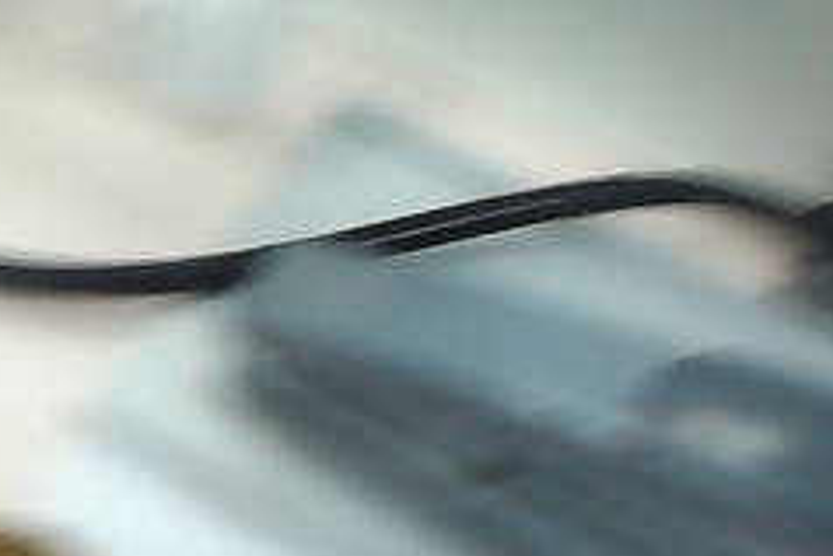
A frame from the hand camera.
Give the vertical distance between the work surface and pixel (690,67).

around 29 millimetres

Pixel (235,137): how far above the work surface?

around 0 millimetres

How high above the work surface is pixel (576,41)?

around 23 millimetres

